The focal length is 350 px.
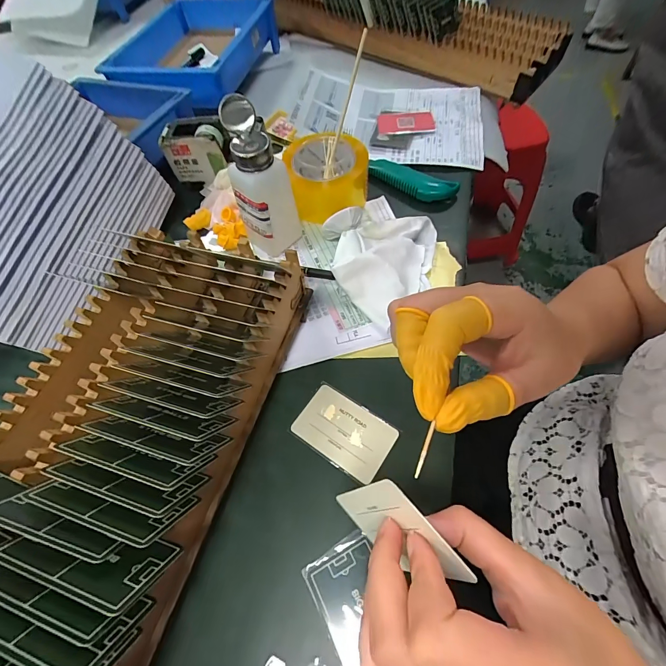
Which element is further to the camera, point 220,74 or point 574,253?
point 574,253

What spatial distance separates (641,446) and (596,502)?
107 millimetres

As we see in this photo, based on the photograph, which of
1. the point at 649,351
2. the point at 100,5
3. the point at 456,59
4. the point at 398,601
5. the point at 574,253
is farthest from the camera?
the point at 574,253

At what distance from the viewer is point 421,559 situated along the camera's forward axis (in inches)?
5.75

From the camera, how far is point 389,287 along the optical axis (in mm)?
376

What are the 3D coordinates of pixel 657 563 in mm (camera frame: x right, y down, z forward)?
(196, 139, 208)

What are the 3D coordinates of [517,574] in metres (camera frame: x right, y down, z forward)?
(0.081, 0.106, 0.151)

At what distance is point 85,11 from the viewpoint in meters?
0.75

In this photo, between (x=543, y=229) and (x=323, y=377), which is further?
(x=543, y=229)

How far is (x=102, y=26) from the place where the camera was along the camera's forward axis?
79.9 cm

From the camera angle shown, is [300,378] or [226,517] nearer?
[226,517]

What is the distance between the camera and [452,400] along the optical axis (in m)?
0.16

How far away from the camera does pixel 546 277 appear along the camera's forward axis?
1269 millimetres

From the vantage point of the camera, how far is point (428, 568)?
14.1cm

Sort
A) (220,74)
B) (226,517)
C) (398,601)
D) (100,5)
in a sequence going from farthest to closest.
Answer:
(100,5) → (220,74) → (226,517) → (398,601)

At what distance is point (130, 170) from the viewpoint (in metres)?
0.40

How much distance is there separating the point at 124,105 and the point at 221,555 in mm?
636

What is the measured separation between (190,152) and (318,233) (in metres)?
0.20

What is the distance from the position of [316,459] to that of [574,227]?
5.160 ft

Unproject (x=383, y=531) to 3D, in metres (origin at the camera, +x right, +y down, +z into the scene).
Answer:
(0.024, 0.095, 0.166)

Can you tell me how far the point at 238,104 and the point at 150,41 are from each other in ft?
2.07

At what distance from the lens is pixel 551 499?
13.35 inches

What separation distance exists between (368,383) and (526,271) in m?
1.19
